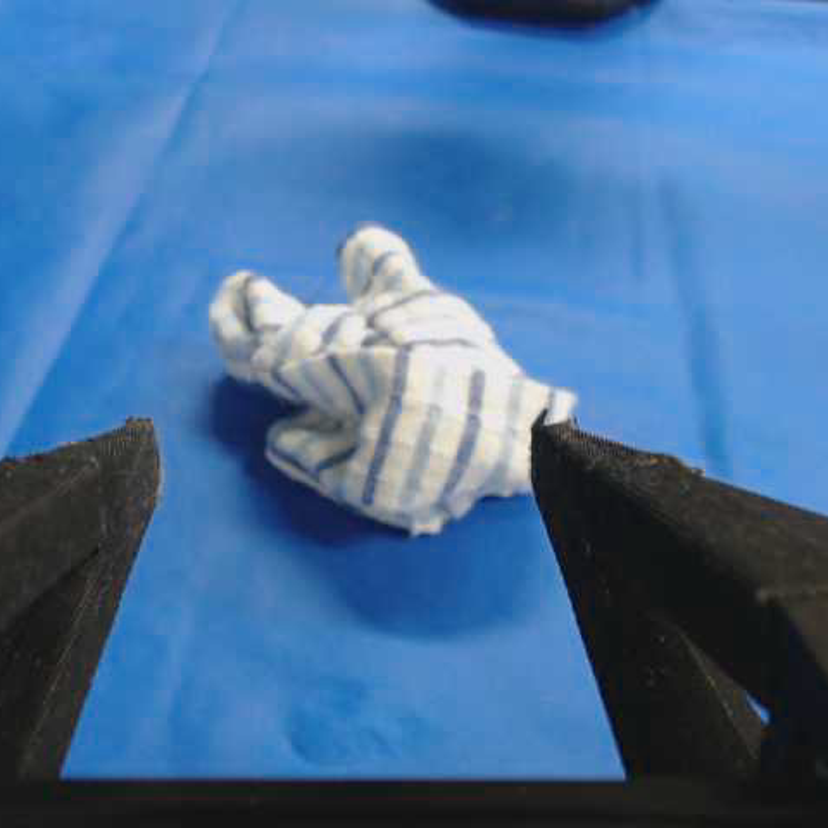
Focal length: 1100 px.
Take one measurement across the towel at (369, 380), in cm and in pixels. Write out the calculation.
Physical size: about 13.5 cm
Edge pixels: (247, 270), (497, 496)
Size in pixels = sqrt((497 - 247)^2 + (496 - 270)^2) = 337 px
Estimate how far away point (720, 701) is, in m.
0.127
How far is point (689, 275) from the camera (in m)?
0.538
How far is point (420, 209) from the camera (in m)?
0.573
